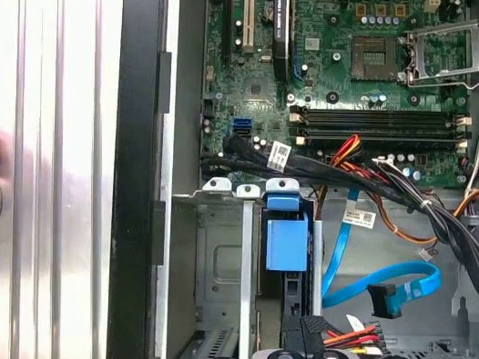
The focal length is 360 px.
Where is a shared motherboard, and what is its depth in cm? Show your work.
Position in the image: (320, 57)
Edges: (205, 69), (467, 80)
Size in the image = √((467 - 205)² + (80 - 69)²) = 262 px
Real size ≈ 23.8 cm
Distance = focal length · real size / size in the image = 360 · 23.8 / 262 = 32.7 cm
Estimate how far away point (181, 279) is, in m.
0.285
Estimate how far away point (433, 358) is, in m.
0.307
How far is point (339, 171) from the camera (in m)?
0.257
